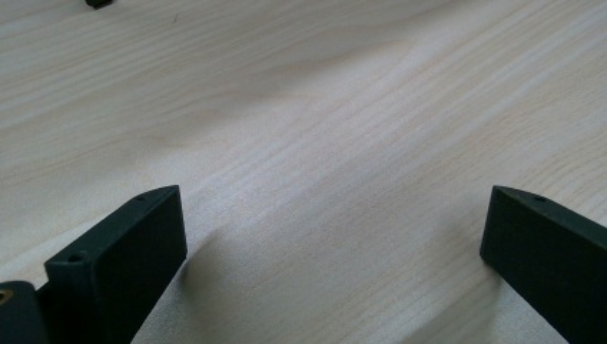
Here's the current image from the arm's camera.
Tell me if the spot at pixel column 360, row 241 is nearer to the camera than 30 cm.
Yes
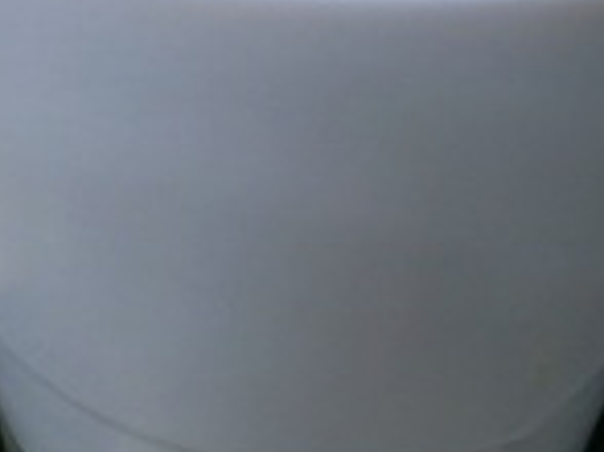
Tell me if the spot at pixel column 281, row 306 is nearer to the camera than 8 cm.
Yes
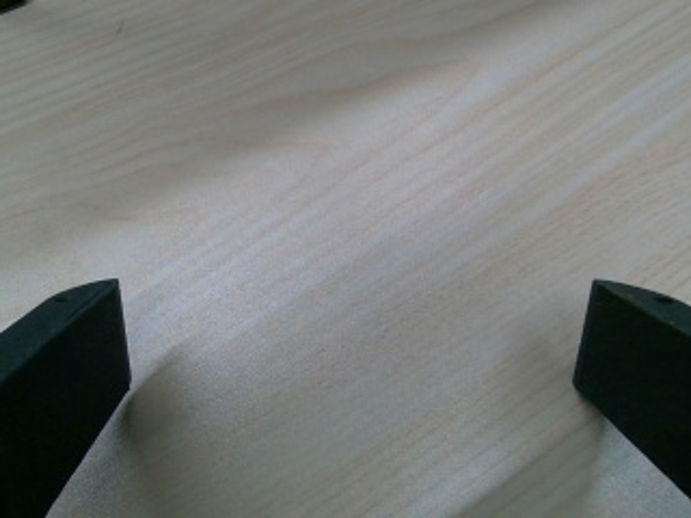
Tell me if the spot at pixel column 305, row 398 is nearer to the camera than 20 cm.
Yes
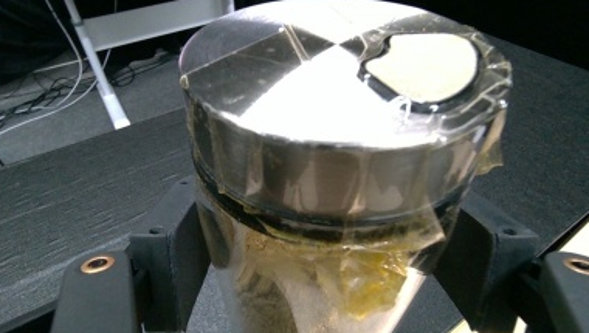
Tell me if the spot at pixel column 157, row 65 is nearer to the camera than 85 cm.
No
